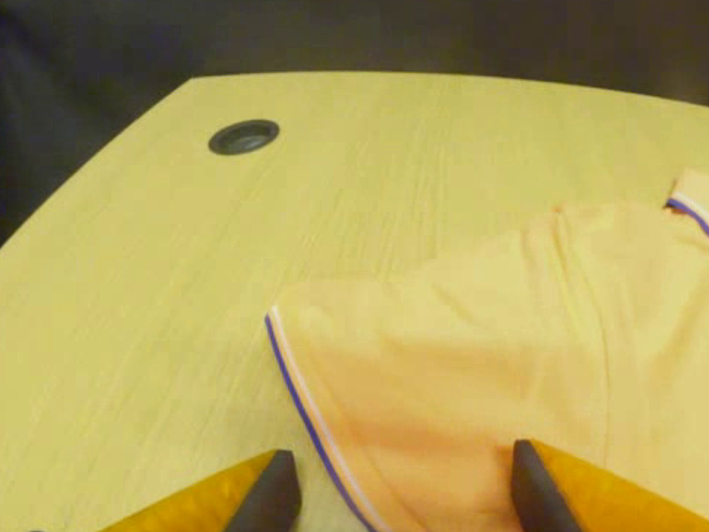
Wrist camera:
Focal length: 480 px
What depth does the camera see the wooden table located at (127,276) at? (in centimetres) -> 24.4 cm.
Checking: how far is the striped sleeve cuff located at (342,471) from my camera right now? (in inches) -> 5.9 in.
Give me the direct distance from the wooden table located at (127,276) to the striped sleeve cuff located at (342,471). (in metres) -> 0.172 m.
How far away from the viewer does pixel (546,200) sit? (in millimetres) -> 263 mm.
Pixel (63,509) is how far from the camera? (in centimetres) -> 13.8 cm.
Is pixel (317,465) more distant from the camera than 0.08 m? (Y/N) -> Y.
